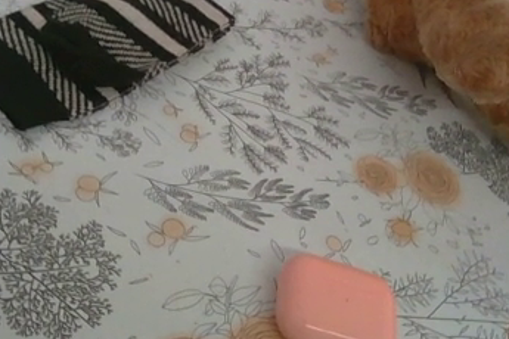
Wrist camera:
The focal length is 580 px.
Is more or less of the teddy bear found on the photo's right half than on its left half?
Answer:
More
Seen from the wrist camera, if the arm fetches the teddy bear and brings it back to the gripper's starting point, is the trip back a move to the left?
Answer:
Yes
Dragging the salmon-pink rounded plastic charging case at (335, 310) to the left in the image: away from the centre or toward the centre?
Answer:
Toward the centre
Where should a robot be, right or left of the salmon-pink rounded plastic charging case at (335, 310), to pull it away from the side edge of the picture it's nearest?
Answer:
Left
